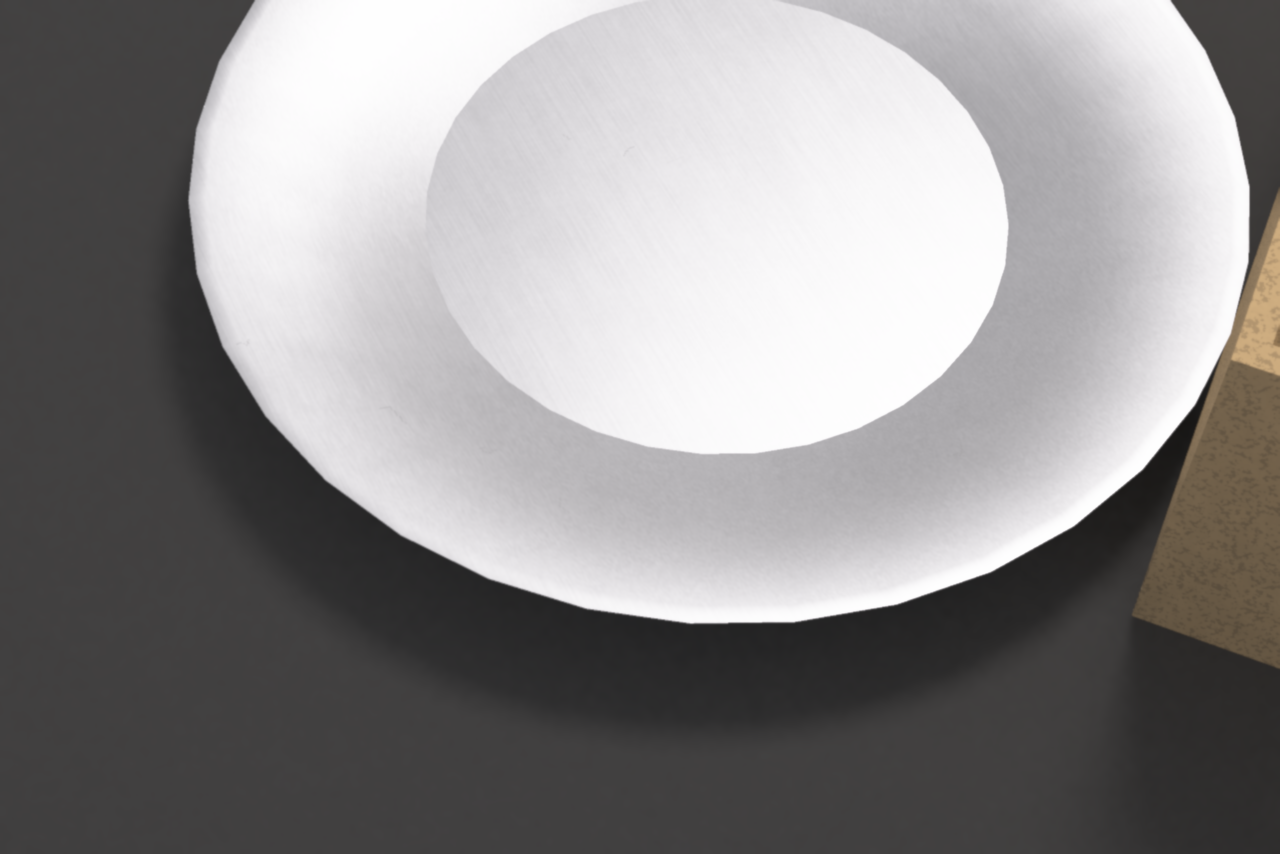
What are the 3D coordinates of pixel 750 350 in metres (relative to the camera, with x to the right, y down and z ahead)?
(0.020, -0.014, 0.410)

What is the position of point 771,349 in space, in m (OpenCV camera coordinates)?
(0.023, -0.014, 0.410)

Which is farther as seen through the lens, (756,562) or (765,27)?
(765,27)

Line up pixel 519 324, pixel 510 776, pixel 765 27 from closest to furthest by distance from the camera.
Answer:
pixel 510 776 → pixel 519 324 → pixel 765 27

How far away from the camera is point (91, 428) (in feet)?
1.33

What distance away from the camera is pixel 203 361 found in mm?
413

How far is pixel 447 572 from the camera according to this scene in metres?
0.39

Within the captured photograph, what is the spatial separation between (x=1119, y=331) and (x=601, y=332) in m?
0.09

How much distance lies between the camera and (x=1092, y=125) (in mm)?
430

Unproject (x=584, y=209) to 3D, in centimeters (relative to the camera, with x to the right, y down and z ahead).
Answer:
(-1.0, -4.0, 42.7)

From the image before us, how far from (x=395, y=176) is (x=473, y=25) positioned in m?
0.04

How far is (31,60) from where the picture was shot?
452mm

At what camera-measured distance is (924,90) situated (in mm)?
444

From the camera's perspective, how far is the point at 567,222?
0.42 meters

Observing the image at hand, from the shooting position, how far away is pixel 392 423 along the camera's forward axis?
1.278 feet

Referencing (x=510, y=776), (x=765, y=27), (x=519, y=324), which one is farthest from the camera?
(x=765, y=27)

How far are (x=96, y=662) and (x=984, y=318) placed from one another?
0.17m

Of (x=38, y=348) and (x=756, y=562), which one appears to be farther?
(x=38, y=348)

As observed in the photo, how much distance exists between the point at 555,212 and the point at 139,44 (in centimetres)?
9.4

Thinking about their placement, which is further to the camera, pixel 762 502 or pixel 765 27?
pixel 765 27

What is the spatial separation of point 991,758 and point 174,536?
0.465 ft

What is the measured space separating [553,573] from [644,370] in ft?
0.17

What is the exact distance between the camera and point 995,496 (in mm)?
381
